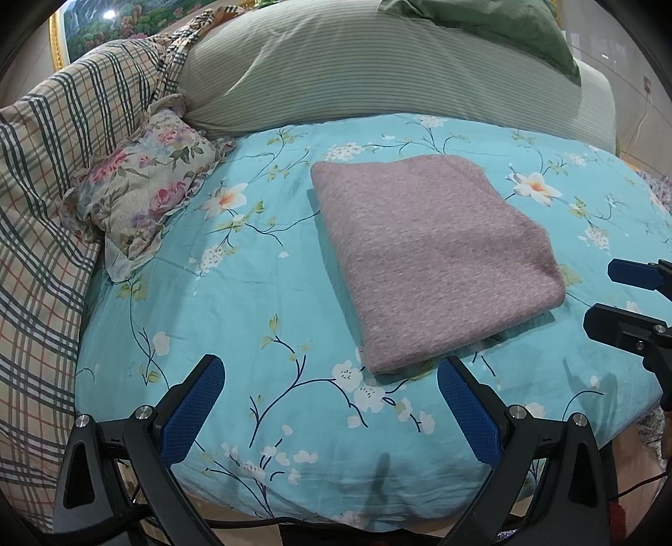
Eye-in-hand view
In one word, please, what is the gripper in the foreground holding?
Nothing
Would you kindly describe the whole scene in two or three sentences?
A folded pinkish-mauve piece of fabric lies on a turquoise surface covered with a floral print. Around it are plaid fabric, a frilly floral cushion and a long pale striped cushion or bolster with a green item on top. Black gripper fingers with blue pads reach in from the edges of the view.
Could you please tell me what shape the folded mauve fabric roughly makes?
Roughly a rectangle
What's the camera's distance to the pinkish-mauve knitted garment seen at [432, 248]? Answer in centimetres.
22 cm
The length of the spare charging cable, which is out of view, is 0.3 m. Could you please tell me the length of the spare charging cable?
The spare charging cable is 0.3 m long.
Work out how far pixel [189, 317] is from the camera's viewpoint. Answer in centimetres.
27 cm
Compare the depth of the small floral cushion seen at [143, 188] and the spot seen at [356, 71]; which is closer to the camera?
the small floral cushion
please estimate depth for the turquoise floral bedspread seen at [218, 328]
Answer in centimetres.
25 cm
